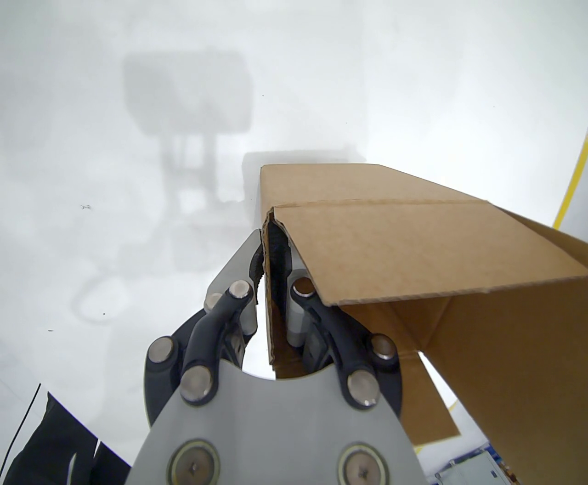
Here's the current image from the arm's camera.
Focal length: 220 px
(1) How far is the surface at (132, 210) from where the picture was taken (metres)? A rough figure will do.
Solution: Roughly 0.15 m.
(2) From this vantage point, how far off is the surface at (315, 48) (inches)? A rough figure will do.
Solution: The camera is 5 in from the surface at (315, 48).
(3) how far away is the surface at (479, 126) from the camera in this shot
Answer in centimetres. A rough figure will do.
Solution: It's about 17 cm away.
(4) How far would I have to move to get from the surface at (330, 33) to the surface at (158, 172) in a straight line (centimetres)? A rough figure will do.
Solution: Around 14 cm.
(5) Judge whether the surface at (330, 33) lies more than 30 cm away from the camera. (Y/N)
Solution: N.
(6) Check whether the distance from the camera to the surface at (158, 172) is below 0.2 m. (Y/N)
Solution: Y.
